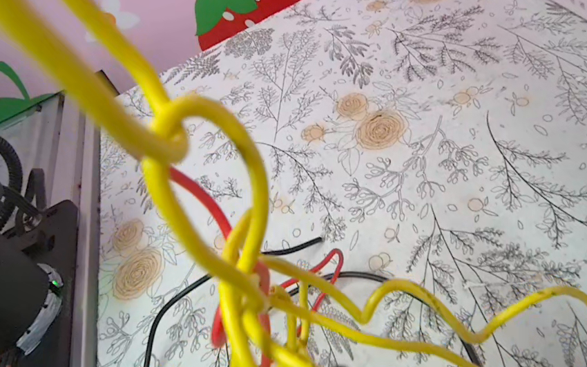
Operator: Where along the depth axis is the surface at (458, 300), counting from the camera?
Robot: 250mm
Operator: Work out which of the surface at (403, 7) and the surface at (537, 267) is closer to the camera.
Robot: the surface at (537, 267)
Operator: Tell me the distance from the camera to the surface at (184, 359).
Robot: 292mm
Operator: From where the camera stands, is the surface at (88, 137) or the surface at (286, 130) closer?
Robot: the surface at (286, 130)
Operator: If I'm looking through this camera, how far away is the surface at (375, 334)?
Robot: 256mm
